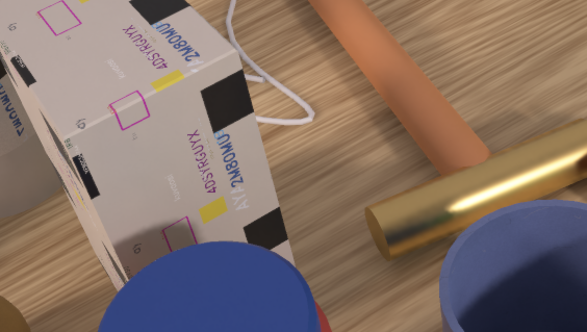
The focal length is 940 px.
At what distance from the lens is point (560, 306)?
37.7 centimetres

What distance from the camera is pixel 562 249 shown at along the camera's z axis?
1.155 ft

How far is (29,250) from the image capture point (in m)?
0.477

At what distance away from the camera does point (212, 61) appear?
30.8cm

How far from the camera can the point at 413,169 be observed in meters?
0.471

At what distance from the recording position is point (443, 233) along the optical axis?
1.391 feet

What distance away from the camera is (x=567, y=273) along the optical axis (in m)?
0.361

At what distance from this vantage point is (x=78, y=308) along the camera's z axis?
0.444 meters

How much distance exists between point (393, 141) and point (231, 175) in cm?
16.5

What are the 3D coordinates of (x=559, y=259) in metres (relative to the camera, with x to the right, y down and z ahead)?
(0.099, 0.035, 0.357)

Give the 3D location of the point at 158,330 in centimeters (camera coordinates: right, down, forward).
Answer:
(-4.0, 4.9, 28.4)

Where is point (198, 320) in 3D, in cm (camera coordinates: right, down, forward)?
(-2.9, 4.6, 28.4)

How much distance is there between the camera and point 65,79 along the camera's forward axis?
0.314 m
